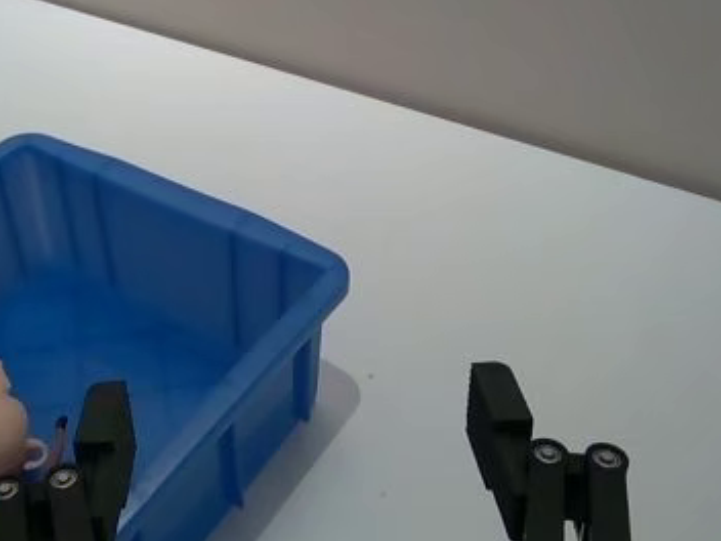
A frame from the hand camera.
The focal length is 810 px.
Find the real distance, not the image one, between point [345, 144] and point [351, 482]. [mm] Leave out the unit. 235
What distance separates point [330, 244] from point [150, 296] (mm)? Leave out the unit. 100
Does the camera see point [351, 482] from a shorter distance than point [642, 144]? yes
